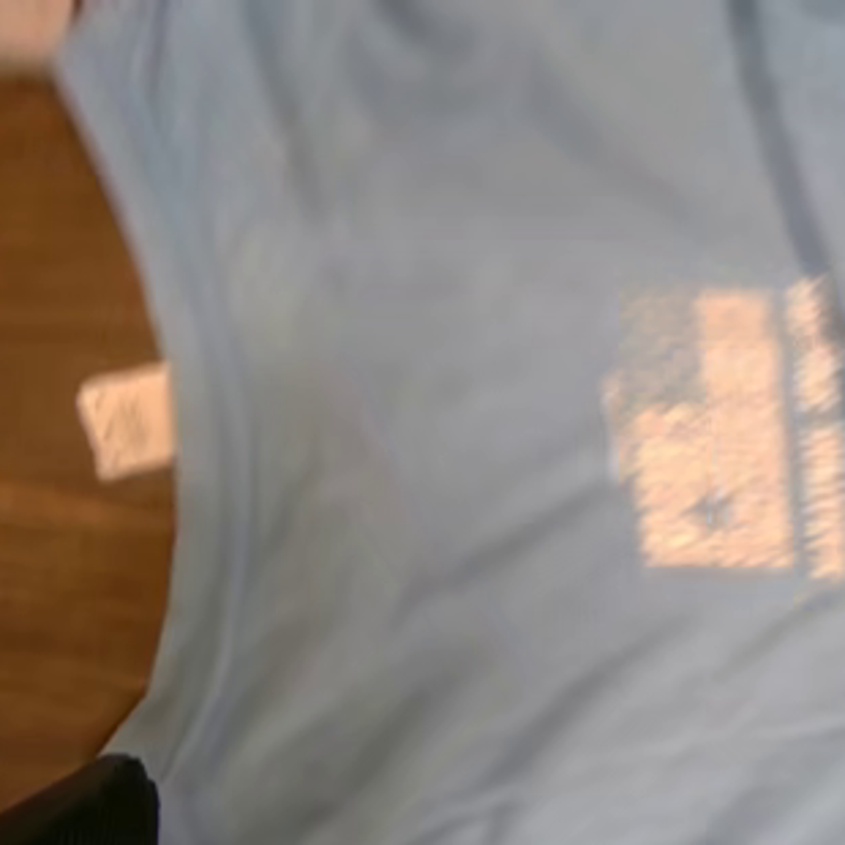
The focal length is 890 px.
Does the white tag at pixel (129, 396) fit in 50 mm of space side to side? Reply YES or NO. YES.
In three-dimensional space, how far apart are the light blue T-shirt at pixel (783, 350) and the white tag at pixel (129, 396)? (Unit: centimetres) Roughly 20.0 cm.
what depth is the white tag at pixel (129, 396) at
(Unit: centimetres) 25.0 cm or so.
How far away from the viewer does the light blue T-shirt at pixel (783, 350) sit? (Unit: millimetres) 287 mm or so.
